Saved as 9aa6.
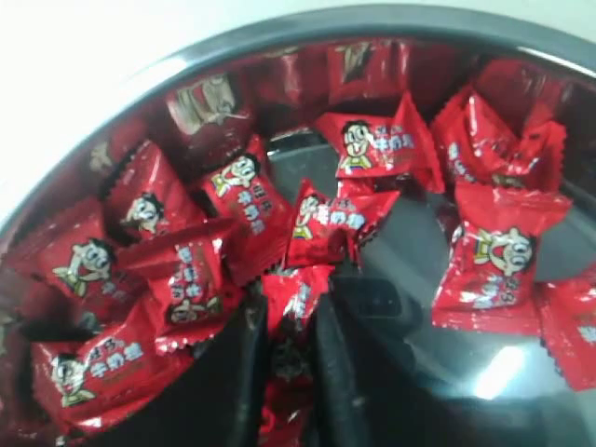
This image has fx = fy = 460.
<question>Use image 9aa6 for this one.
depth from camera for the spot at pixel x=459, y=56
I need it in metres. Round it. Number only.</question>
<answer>0.12</answer>
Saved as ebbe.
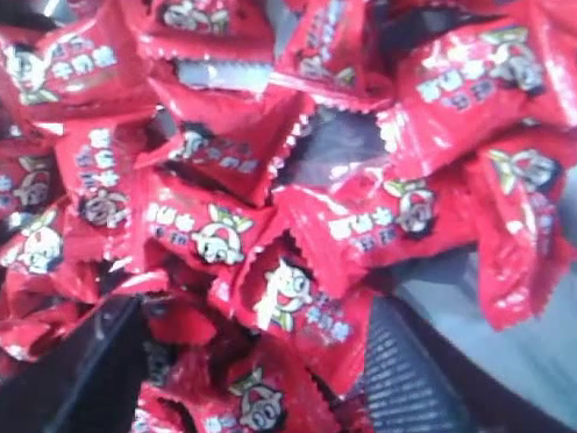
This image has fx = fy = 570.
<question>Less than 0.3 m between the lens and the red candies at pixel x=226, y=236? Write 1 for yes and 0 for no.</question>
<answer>1</answer>
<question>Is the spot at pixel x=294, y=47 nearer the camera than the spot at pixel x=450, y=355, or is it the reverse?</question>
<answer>spot at pixel x=450, y=355</answer>
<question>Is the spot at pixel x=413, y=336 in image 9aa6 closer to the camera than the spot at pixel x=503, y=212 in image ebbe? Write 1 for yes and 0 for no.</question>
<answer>0</answer>
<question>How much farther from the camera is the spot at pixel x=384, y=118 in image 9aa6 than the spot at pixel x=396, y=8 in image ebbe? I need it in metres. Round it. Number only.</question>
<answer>0.02</answer>
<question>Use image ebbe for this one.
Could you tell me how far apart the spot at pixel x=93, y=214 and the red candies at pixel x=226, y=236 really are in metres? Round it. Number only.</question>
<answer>0.03</answer>
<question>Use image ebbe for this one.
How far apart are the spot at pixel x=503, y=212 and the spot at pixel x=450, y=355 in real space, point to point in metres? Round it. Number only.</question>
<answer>0.04</answer>
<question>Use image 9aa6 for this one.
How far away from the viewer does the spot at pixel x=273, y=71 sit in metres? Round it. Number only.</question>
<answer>0.13</answer>
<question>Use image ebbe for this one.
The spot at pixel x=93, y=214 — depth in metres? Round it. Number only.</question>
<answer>0.14</answer>
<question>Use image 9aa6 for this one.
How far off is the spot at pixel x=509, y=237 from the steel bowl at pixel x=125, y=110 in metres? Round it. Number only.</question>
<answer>0.11</answer>
